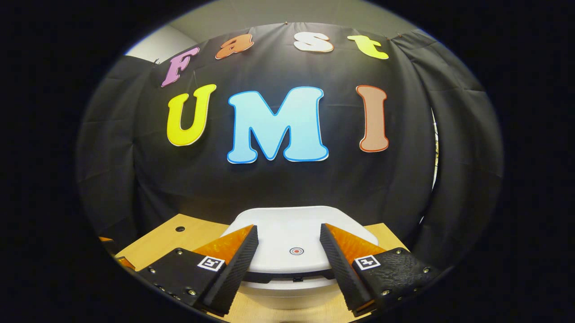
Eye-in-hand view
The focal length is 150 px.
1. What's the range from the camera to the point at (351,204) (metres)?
About 0.528 metres.
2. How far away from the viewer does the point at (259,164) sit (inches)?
About 18.4 inches.
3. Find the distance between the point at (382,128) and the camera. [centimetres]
About 44.8 centimetres.
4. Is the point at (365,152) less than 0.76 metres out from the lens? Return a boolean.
True
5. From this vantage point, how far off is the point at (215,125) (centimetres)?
About 46.3 centimetres.
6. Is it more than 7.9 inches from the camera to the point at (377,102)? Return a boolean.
True
